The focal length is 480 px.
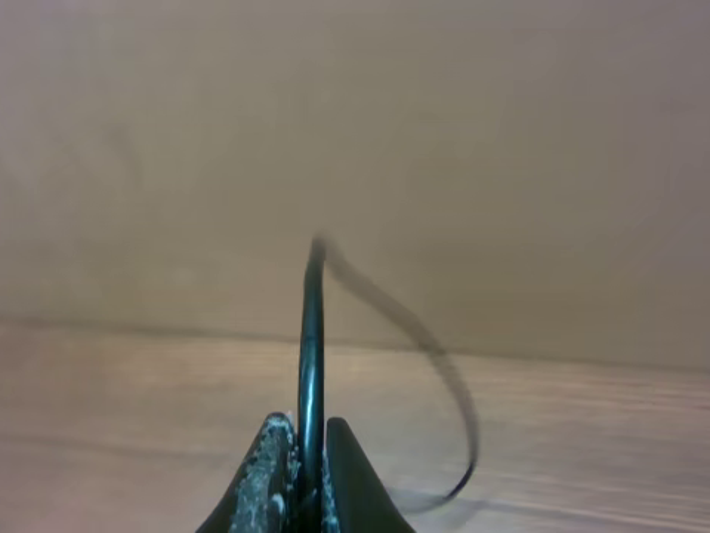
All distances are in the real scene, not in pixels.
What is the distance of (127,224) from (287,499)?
0.52 meters

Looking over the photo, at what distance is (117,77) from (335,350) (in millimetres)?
388

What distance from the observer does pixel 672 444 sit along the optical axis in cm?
50.4

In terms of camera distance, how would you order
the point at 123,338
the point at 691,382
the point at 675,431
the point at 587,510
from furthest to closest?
the point at 123,338, the point at 691,382, the point at 675,431, the point at 587,510

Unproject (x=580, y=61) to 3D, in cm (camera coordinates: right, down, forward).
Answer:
(15.9, -14.5, 34.8)

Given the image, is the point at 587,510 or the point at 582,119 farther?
the point at 587,510

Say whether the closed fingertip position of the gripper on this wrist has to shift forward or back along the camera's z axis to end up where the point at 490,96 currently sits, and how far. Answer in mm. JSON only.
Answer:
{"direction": "forward", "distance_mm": 280}

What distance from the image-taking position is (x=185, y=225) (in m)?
0.51

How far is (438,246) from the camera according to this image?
1.595ft

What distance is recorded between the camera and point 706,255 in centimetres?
45.6

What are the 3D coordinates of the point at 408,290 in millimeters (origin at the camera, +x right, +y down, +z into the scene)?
(58, 27, 536)

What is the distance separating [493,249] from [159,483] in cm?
42.6

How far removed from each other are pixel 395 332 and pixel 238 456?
229mm

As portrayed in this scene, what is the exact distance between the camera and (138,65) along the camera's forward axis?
387mm

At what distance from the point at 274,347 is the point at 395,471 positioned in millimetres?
218

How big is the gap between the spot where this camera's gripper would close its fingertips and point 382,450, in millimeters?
451

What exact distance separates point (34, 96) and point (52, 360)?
37.0 centimetres

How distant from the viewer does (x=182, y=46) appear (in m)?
0.37

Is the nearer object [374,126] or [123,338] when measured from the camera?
[374,126]

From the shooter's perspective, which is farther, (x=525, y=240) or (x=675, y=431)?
(x=675, y=431)

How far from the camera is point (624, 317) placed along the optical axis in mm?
525

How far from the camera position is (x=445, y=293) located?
532 millimetres

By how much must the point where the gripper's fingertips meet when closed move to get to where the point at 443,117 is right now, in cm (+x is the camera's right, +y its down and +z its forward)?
(7.7, -15.4, 29.6)

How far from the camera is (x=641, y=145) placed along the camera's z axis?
38.9 centimetres

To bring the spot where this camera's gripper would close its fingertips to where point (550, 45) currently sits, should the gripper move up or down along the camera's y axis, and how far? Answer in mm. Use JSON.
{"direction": "up", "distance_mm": 189}

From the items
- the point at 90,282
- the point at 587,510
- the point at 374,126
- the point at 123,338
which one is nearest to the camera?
the point at 374,126

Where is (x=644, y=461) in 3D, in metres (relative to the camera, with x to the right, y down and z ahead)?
(0.285, 0.193, 0.495)
